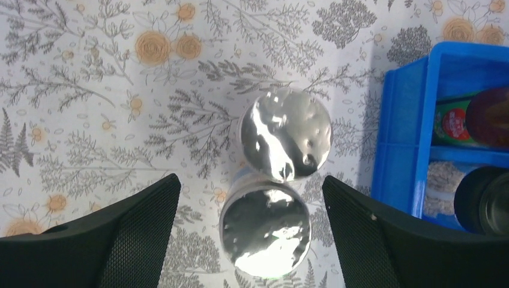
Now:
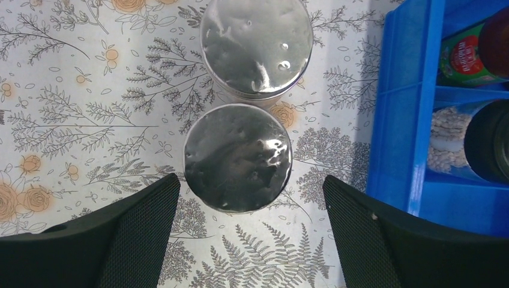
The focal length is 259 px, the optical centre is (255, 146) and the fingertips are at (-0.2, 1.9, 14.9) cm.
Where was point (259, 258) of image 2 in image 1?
out of view
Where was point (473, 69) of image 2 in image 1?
[461, 137]
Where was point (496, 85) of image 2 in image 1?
[480, 149]
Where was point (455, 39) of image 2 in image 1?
[446, 107]
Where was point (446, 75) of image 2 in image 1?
[439, 135]
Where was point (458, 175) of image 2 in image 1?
[447, 220]
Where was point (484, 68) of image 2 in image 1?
[470, 137]
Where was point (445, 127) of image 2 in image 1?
[439, 178]
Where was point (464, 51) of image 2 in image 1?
[454, 120]
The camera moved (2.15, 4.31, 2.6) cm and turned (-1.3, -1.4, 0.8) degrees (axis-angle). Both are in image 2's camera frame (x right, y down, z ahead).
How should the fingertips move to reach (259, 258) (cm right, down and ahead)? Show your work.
Same point in image 1: out of view, so can't triangulate
Depth by eye ~ 28.7 cm
Right of the camera = (x - centre x) * depth / focal length = (259 - 255) * 28.7 / 259 = 0.4 cm
Down from the camera = (y - centre y) * depth / focal length = (258 - 146) * 28.7 / 259 = 12.4 cm
From the fingertips = (right, down, depth) - fingertips = (0.4, 12.4, 28.7) - (-0.2, 1.9, 14.9) = (0.6, 10.5, 13.8) cm
Would the fingertips close on that exact spot? no
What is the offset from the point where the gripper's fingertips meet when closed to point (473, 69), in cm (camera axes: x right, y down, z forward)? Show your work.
Same point in image 1: (461, 137)
Lens distortion: small
With the camera's turn undone = (461, 137) rotated by (1.3, 1.4, -0.8) degrees = (472, 128)
Parallax in y = 128 - 69 = 59 px
Pixels from centre = 128 - 146 = -18 px
Depth = (focal length * move down - pixels from centre * move ahead) / parallax = (259 * 4.31 - (-18) * 2.6) / 59 = (1116.29 - (-46.8)) / 59 = 1163.09 / 59 = 19.7 cm
Right of the camera ~ 16.8 cm
Down from the camera ~ -6.0 cm
From the fingertips = (right, down, depth) - fingertips = (16.8, -6.0, 19.7) - (-0.2, 1.9, 14.9) = (17.0, -7.9, 4.8) cm
Would the fingertips close on that exact spot? no
